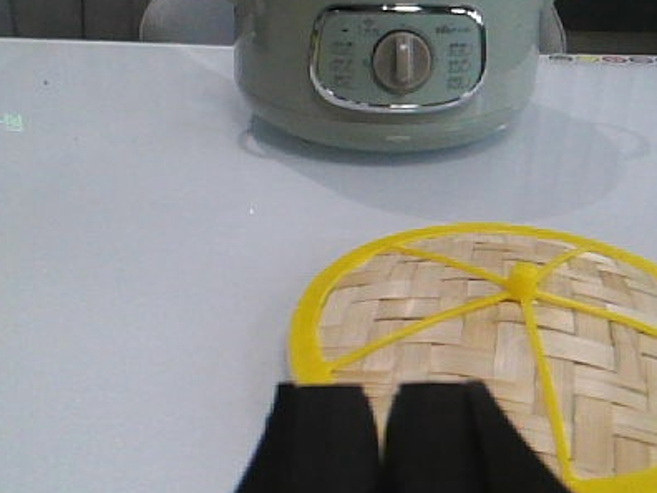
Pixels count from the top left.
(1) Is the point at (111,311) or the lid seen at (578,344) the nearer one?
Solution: lid seen at (578,344)
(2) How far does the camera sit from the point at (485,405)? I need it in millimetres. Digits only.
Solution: 104
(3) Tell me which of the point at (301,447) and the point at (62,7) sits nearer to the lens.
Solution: point at (301,447)
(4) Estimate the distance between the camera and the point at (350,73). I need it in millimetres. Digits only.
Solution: 550
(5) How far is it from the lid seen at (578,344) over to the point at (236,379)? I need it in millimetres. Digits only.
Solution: 158
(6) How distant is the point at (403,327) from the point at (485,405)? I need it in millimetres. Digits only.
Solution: 270
